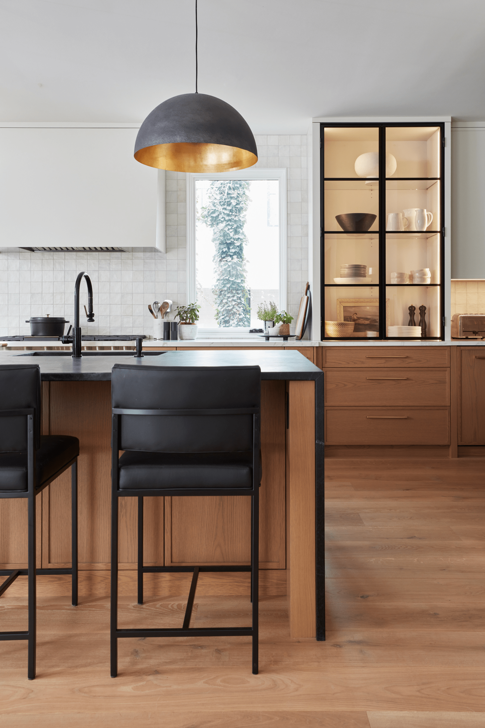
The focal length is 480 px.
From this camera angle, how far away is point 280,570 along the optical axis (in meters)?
1.89

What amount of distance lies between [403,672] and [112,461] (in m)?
1.01

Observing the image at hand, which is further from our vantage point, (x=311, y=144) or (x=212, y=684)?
(x=311, y=144)

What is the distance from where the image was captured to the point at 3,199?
3.84 m

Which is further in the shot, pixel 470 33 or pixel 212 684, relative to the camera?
pixel 470 33

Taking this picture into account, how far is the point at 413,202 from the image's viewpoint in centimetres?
392

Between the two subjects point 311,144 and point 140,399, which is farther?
point 311,144

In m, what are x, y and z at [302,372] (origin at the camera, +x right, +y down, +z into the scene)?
(0.19, 0.03, 1.50)

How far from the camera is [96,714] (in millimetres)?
1215

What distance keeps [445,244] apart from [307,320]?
1.23m

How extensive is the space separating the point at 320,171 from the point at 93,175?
181 cm

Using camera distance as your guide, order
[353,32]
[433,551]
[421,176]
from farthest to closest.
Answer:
1. [421,176]
2. [353,32]
3. [433,551]

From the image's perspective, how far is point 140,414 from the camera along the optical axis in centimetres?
129

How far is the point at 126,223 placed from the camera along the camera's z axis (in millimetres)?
3875

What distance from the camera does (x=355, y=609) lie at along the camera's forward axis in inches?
66.2

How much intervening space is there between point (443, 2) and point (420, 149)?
150 cm

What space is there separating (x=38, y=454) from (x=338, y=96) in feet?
10.7

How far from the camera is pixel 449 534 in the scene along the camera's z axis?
2293 mm

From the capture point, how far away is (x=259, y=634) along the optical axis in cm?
155

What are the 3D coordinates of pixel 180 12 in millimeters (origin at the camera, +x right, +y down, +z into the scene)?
(-325, -1848, 2549)

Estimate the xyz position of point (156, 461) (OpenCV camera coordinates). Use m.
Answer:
(-0.25, 0.28, 1.38)

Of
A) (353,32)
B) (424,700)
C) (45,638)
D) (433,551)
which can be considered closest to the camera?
(424,700)

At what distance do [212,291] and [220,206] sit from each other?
75 cm
